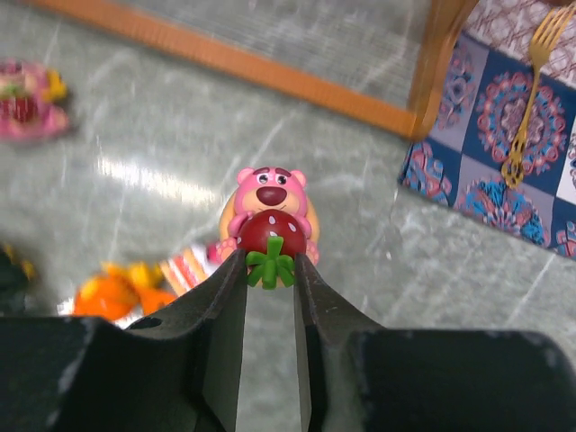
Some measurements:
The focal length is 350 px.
How distant is point (495, 187) from point (245, 196)?
1) 28 centimetres
2) 16 centimetres
Answer: 1
How far back from the lens is point (495, 187)?
1) 127 centimetres
2) 66 centimetres
3) 18 centimetres
4) 34 centimetres
Answer: 4
Give the 3D distance separating point (227, 285) and point (443, 166).
1) 29 centimetres
2) 280 centimetres
3) 61 centimetres
4) 131 centimetres
Answer: 1
Which one is less deep in the scene, point (255, 403) or point (227, 285)?
1) point (255, 403)
2) point (227, 285)
Answer: 2
what is distance of point (443, 166) to the camera
1) 33 centimetres
2) 20 centimetres
Answer: 1
